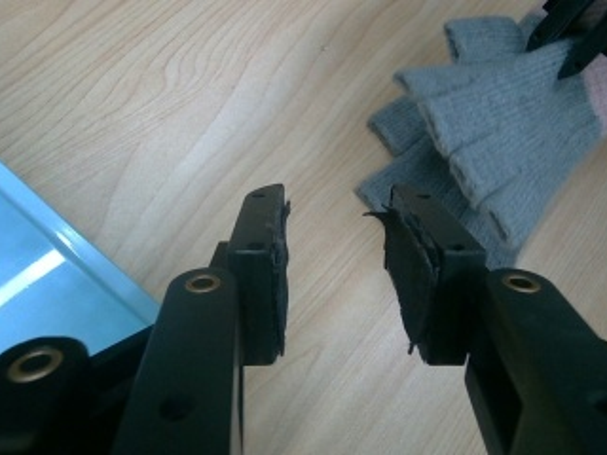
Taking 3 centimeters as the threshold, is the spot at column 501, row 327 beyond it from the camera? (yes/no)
yes

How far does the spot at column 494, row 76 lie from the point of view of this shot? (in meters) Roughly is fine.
roughly 0.17 meters

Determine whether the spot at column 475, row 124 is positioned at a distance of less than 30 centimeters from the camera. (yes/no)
yes

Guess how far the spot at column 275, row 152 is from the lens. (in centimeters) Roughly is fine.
roughly 22 centimeters

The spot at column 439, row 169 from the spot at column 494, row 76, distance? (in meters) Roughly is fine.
roughly 0.06 meters

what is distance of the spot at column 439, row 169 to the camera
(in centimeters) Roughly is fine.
roughly 22 centimeters

